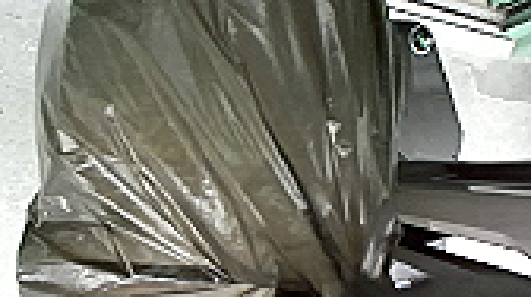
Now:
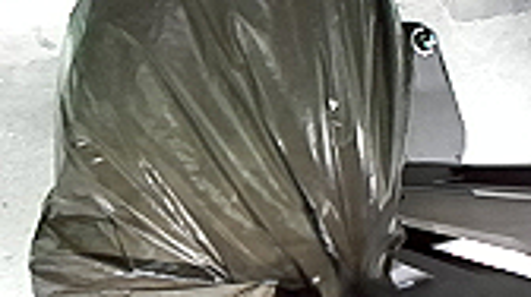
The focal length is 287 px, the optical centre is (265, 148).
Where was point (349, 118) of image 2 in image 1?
moved
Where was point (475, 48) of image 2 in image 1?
[493, 124]
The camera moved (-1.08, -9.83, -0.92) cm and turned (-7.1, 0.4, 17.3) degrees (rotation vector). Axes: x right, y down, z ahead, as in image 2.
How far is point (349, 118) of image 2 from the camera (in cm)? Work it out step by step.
In image 1: it moved, so can't triangulate
Depth ≈ 13.9 cm
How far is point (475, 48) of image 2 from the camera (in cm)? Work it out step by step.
In image 1: (493, 124)
Lens distortion: small
Corrected for the turn = (493, 124) rotated by (7.1, -0.4, -17.3) degrees = (474, 19)
Parallax in y = 19 − 48 = -29 px
Pixels from centre = 19 − 148 = -129 px
Depth = (focal length × move down − pixels from centre × move ahead) / parallax = (287 × (-9.83) − (-129) × (-0.92)) / (-29) = (-2821.21 − 118.68) / (-29) = -2939.89 / (-29) = 101.4 cm
